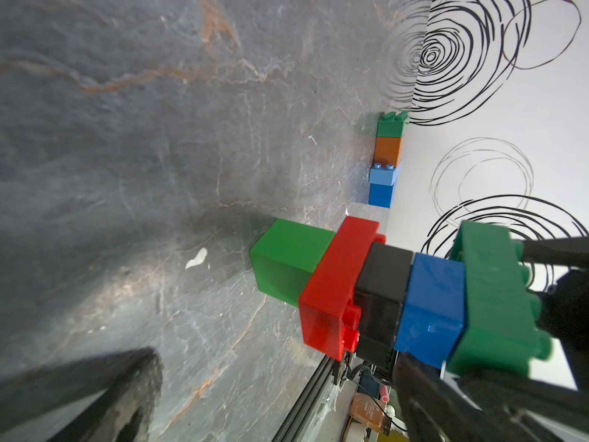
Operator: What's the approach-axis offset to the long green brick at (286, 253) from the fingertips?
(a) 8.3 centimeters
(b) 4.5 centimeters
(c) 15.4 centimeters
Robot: b
